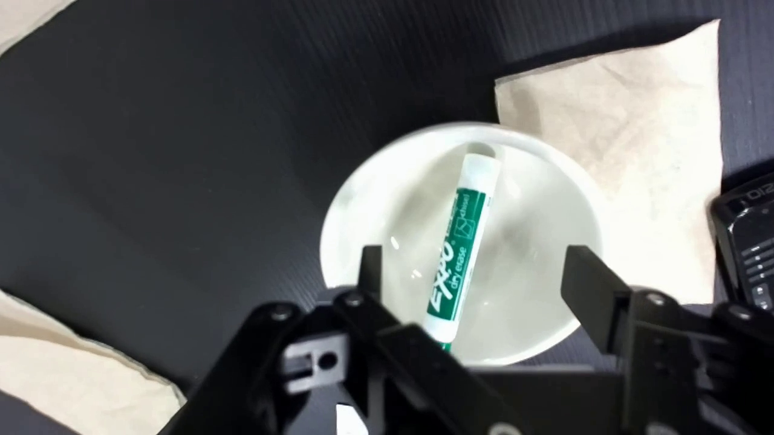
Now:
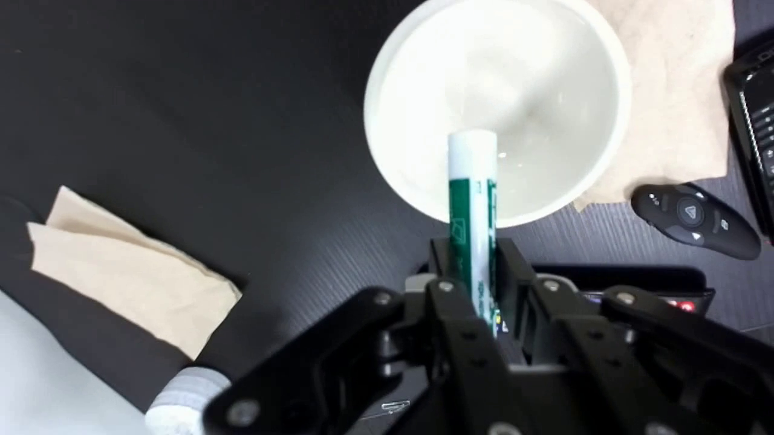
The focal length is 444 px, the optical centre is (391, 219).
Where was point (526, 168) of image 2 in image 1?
[501, 297]
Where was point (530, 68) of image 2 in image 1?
[506, 192]
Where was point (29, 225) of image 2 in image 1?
out of view
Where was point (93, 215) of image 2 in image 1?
[18, 312]
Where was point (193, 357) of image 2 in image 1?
out of view
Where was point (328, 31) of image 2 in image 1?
[287, 141]
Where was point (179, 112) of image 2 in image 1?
[120, 213]
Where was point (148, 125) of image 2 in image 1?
[84, 225]
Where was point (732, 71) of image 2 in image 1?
[719, 205]
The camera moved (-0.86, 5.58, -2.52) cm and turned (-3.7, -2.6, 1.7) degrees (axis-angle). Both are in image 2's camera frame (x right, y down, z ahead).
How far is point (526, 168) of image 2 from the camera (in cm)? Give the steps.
Match in image 1: (501, 297)
Lens distortion: small
Without the rotation = (501, 297) rotated by (3.7, 2.6, -1.7) degrees = (523, 265)
Shift in y = 265 - 168 = 97 px
Pixels from centre = 265 - 219 = 46 px
Depth = (focal length · move down - pixels from centre · move ahead) / shift = (444 · 5.58 - 46 · (-2.52)) / 97 = (2477.52 - (-115.92)) / 97 = 2593.44 / 97 = 26.7 cm
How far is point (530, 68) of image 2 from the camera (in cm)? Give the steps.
Match in image 1: (506, 192)
Lens distortion: small
Without the rotation = (506, 192) rotated by (3.7, 2.6, -1.7) degrees = (527, 159)
Shift in y = 159 - 68 = 91 px
Pixels from centre = 159 - 219 = -60 px
Depth = (focal length · move down - pixels from centre · move ahead) / shift = (444 · 5.58 - (-60) · (-2.52)) / 91 = (2477.52 - 151.2) / 91 = 2326.32 / 91 = 25.6 cm
